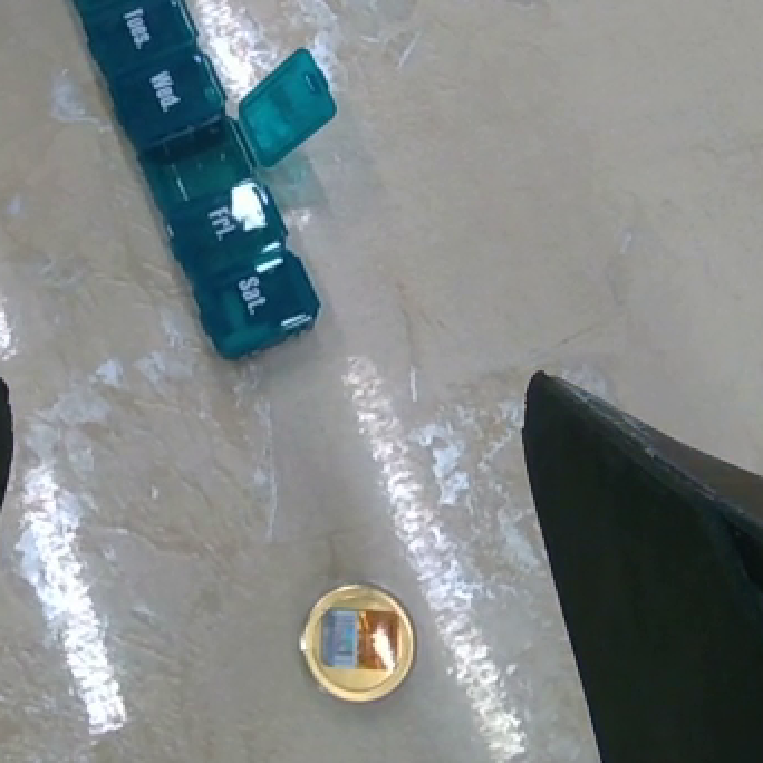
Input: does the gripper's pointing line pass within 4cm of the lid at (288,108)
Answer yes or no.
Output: no
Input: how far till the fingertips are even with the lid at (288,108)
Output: approx. 16.5cm
